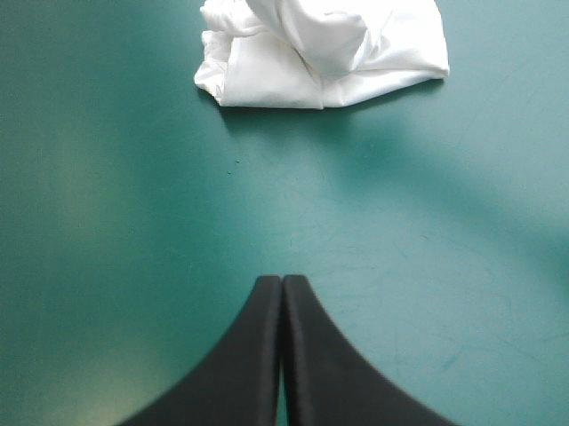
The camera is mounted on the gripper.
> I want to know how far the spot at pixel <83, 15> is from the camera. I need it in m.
0.482 m.
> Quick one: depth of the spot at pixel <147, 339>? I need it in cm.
34.8 cm.
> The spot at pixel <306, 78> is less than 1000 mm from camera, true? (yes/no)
Yes.
